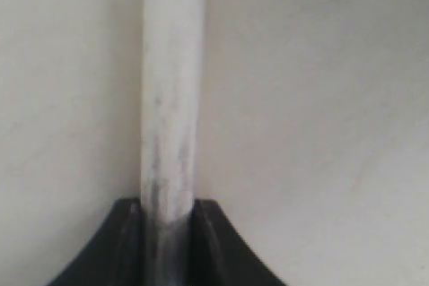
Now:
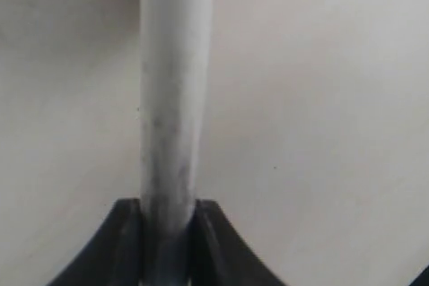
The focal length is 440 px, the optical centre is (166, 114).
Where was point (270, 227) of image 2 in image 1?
out of view
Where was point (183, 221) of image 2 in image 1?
moved
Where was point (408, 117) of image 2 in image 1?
out of view
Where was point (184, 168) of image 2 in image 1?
moved
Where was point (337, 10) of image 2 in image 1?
out of view
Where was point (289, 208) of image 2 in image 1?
out of view
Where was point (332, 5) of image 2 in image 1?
out of view
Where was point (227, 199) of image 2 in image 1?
out of view
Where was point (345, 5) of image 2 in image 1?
out of view
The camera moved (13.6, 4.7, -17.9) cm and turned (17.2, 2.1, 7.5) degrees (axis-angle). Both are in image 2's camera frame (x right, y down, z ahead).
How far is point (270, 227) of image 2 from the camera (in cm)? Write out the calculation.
Match in image 1: out of view, so can't triangulate
Depth by eye: about 30.2 cm
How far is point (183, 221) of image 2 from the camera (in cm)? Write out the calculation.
Match in image 1: it moved, so can't triangulate
Depth by eye: about 10.9 cm
